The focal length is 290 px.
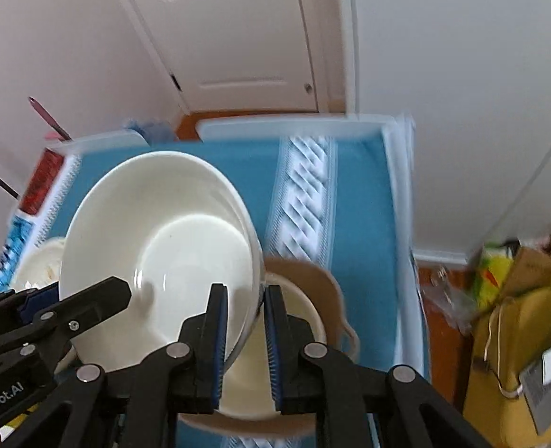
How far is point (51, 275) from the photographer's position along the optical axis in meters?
0.333

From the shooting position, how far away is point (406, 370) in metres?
0.068

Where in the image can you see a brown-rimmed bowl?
(317, 290)

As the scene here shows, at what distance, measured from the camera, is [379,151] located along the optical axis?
0.333 metres

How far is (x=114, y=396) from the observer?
0.057 meters

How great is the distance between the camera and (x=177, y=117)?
1.573 meters

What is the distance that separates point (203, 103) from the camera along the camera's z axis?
61.64 inches

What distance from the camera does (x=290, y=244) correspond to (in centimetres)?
30.9

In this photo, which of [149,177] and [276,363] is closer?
[276,363]

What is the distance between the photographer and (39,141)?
76.1cm

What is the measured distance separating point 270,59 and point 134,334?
1372mm

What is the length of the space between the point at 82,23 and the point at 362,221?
1281 mm

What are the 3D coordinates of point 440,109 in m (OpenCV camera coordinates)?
(0.313, -0.207, 0.449)

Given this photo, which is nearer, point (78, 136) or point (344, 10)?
point (344, 10)

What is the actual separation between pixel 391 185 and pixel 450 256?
805 millimetres

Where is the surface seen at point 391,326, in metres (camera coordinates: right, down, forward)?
(0.111, 0.095, 0.247)

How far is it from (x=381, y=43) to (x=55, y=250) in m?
0.588

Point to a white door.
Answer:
(222,1)

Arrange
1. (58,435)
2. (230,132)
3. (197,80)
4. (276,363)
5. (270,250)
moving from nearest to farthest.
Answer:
(58,435)
(276,363)
(270,250)
(230,132)
(197,80)
